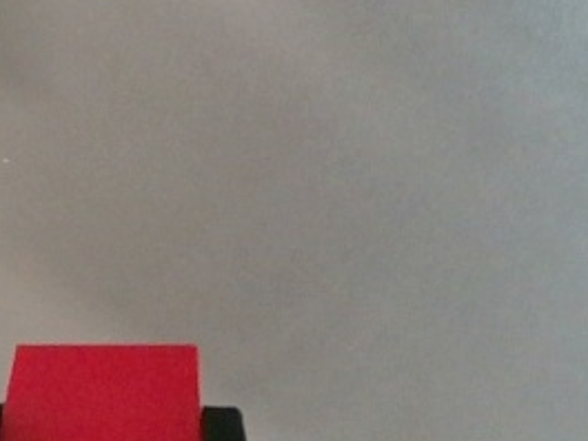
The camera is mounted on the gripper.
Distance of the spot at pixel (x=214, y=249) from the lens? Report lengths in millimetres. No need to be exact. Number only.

272

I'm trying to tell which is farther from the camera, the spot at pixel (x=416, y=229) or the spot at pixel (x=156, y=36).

spot at pixel (x=416, y=229)

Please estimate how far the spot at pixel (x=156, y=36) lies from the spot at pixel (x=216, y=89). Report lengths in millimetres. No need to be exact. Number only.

23

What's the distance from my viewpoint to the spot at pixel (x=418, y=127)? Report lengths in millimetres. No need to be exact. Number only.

247

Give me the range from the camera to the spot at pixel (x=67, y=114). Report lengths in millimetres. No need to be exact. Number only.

242

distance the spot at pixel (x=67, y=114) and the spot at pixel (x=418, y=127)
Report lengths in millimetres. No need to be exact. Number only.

99

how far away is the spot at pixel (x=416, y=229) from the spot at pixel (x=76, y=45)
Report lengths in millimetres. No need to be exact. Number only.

115

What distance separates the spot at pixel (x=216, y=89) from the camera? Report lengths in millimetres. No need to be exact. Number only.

239

